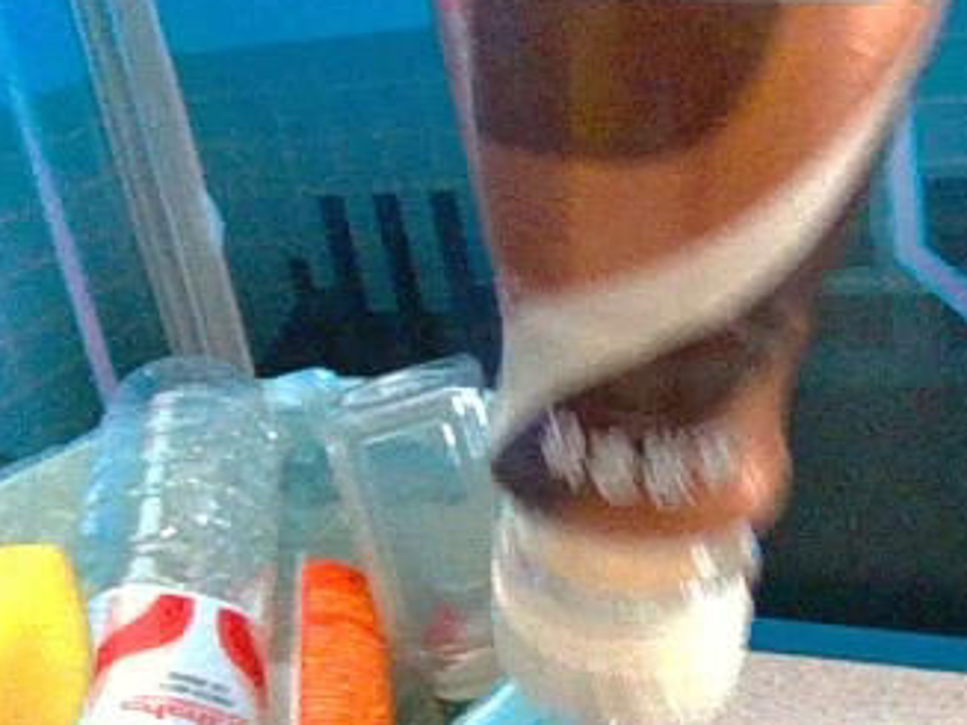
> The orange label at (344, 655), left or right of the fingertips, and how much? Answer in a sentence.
The lateral shift required before the jaws line up with the orange label at (344, 655) is 9.4 centimetres to the left.
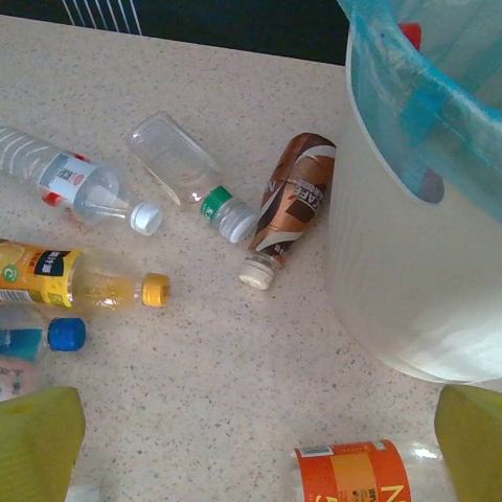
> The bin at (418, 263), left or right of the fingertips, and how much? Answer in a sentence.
The lateral shift required before the jaws line up with the bin at (418, 263) is 7.9 centimetres to the right.
